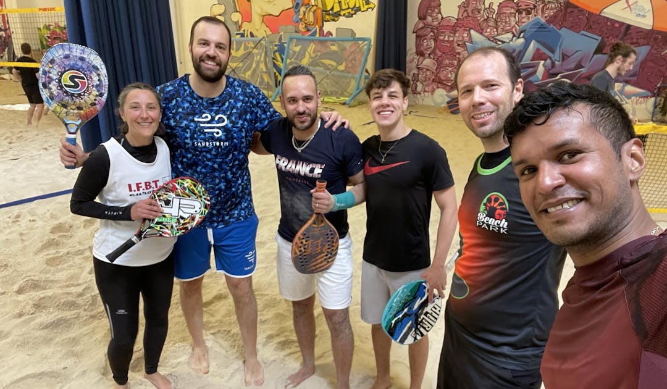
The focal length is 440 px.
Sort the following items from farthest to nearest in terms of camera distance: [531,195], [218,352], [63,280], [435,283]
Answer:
[63,280]
[218,352]
[435,283]
[531,195]

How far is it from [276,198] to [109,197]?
331 centimetres

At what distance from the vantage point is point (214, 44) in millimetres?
2496

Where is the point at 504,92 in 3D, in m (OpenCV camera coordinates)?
(0.68, -0.40, 1.75)

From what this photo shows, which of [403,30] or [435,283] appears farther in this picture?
[403,30]

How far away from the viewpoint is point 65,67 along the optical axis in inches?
94.5

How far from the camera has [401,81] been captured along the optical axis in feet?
7.60

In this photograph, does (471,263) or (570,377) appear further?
(471,263)

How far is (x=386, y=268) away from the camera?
7.77ft

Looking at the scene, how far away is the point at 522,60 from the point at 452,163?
4.17 m

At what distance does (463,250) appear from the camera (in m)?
1.86

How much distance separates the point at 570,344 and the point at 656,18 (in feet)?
30.8

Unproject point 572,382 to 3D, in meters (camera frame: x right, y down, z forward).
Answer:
(0.51, 0.40, 0.95)

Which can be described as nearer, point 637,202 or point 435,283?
point 637,202

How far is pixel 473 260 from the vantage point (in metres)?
1.79

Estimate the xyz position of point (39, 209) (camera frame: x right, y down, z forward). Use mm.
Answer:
(-3355, 173, 5027)

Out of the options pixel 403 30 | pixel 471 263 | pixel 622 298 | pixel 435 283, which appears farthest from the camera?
pixel 403 30

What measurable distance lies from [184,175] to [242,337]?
1.19m

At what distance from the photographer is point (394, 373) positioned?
292cm

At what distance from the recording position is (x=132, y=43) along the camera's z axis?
4445 millimetres

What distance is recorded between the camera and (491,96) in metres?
1.75

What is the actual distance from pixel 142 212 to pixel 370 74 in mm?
8800

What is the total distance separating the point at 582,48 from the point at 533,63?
0.89 meters
